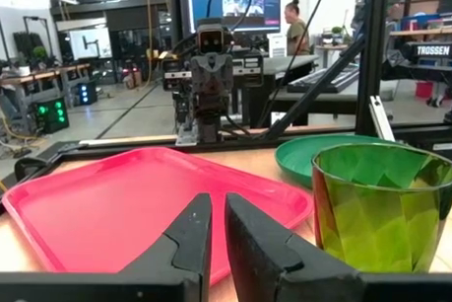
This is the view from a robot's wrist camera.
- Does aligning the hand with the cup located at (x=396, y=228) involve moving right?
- yes
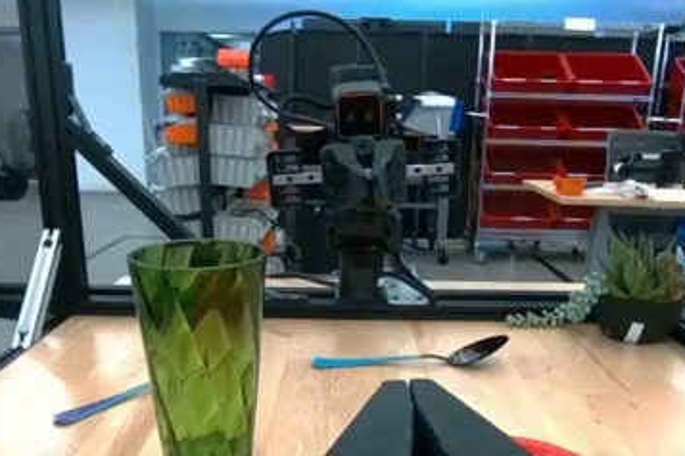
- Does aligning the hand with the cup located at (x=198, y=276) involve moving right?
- no
